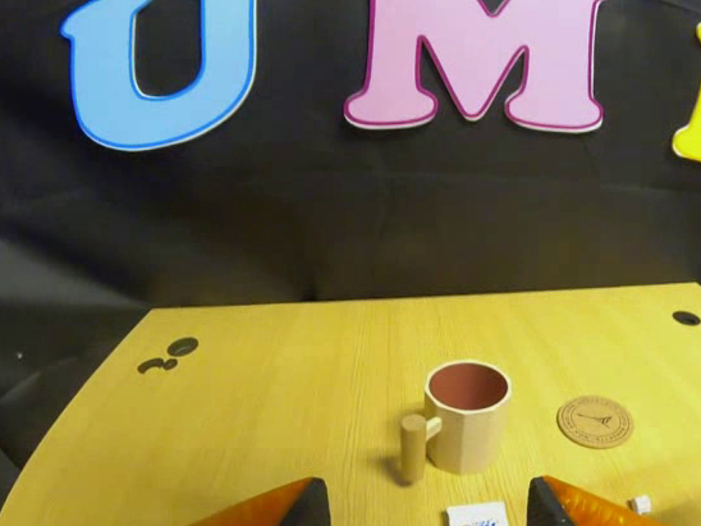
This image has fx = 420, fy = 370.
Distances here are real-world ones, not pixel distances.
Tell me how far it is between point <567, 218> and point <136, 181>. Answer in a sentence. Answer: Measured point to point, point <567, 218> and point <136, 181> are 65.8 centimeters apart.
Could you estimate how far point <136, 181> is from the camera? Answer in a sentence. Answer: The camera sees point <136, 181> at a depth of 55.7 centimeters.
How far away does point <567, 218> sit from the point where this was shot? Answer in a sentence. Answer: Along the camera's viewing axis, point <567, 218> is 55.5 centimeters out.
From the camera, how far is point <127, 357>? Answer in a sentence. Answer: From the viewpoint of this photo, point <127, 357> is 56.6 centimeters away.
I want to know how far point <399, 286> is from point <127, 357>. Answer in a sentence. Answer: Point <399, 286> and point <127, 357> sit about 46.0 centimeters from each other.
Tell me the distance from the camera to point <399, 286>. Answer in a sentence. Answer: The distance from the camera to point <399, 286> is 64.4 centimeters.
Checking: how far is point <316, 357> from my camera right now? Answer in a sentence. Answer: The camera sees point <316, 357> at a depth of 53.7 centimeters.
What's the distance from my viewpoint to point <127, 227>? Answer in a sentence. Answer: Seen from the camera, point <127, 227> lies at a depth of 60.3 centimeters.
